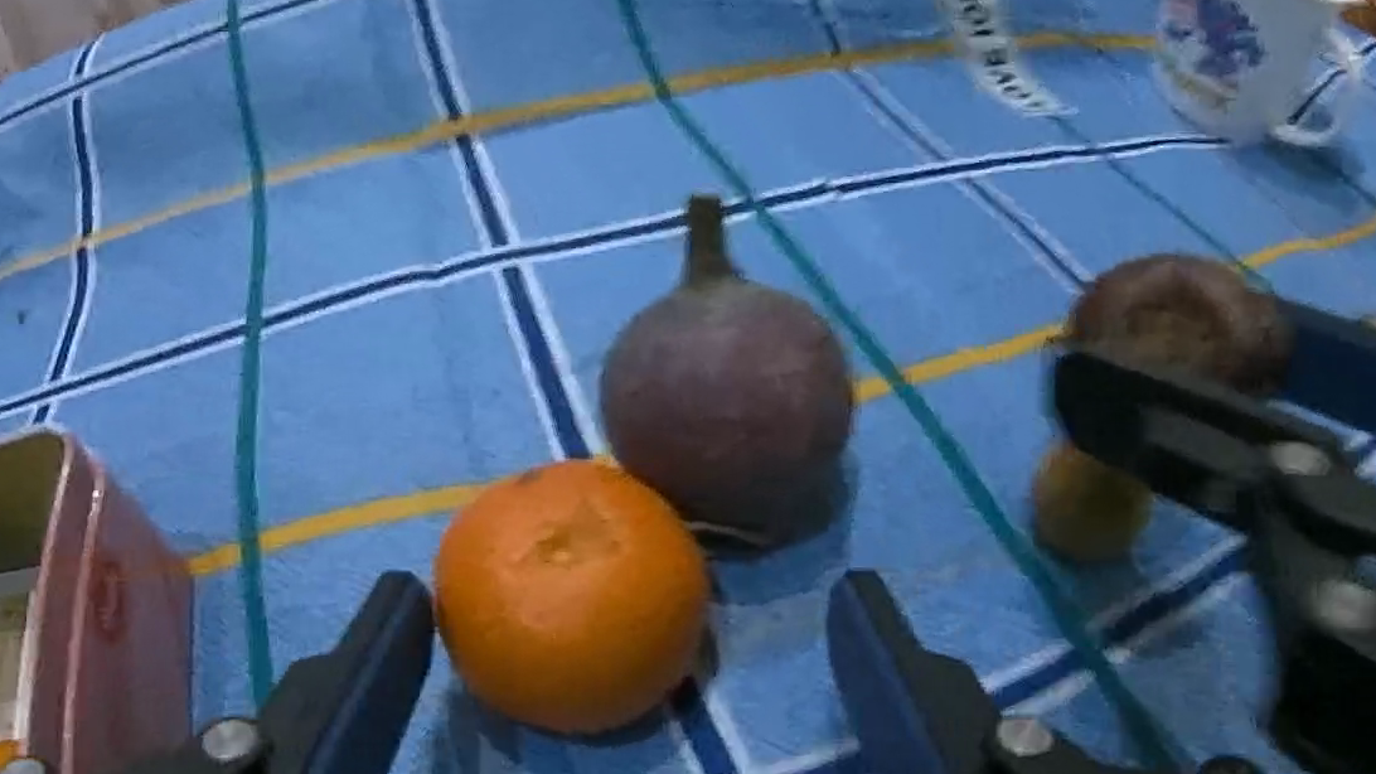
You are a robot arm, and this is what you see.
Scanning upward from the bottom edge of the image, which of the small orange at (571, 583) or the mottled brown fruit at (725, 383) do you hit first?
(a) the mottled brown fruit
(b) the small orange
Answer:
(b)
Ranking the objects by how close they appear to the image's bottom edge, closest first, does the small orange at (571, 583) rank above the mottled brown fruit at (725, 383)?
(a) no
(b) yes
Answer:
(b)
